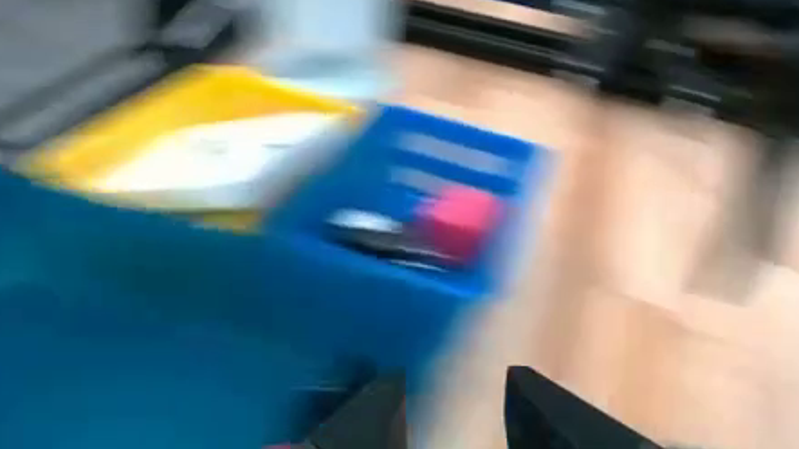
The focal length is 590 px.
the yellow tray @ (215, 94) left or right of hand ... Left.
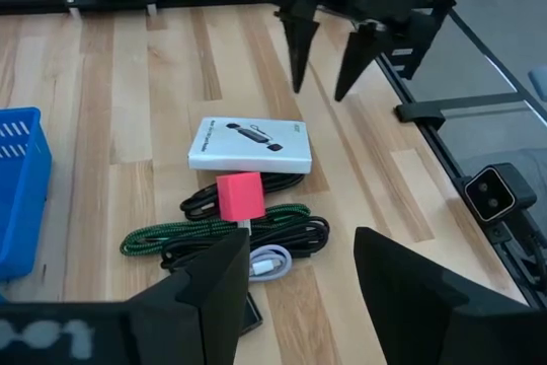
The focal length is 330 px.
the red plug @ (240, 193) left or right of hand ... Left.
